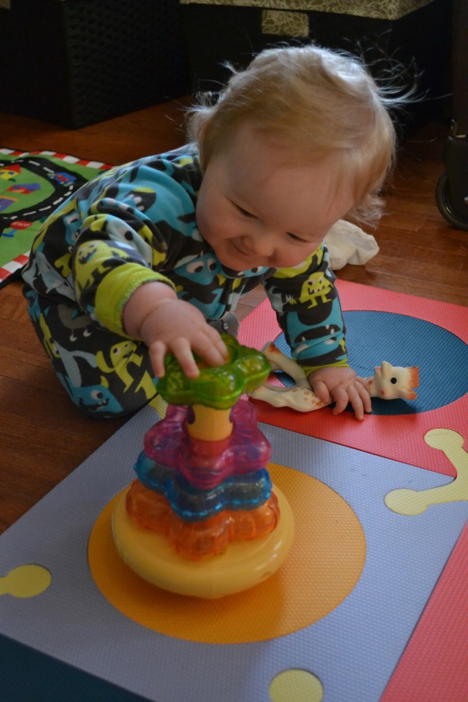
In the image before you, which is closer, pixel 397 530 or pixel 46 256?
pixel 397 530

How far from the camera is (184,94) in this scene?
241 centimetres

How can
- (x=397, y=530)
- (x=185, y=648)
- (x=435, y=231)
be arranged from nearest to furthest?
(x=185, y=648) → (x=397, y=530) → (x=435, y=231)

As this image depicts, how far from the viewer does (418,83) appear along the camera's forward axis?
1.90 m

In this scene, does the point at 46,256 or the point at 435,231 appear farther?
the point at 435,231

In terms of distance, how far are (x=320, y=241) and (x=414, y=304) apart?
470 millimetres

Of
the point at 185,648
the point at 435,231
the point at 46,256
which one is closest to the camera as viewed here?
the point at 185,648

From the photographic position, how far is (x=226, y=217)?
0.79m

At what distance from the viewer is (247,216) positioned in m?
0.78

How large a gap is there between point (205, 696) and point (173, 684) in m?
0.03

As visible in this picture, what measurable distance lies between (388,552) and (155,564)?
249 mm

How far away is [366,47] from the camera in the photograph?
1.68 meters

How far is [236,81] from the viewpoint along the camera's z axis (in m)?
0.82

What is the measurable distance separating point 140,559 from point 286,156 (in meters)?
0.41

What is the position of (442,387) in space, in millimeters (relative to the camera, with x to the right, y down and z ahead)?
(286, 50, 1059)

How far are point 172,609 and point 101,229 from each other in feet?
1.24

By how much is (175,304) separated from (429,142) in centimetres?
156

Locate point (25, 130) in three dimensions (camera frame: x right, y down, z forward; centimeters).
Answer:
(-57, -60, 210)

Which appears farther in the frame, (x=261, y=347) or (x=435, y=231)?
(x=435, y=231)

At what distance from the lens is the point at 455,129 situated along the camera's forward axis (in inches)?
56.6

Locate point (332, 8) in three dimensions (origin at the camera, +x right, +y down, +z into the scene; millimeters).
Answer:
(214, -745, 1674)

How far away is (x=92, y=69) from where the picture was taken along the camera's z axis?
2068 millimetres

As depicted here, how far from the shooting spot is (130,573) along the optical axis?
0.77 metres
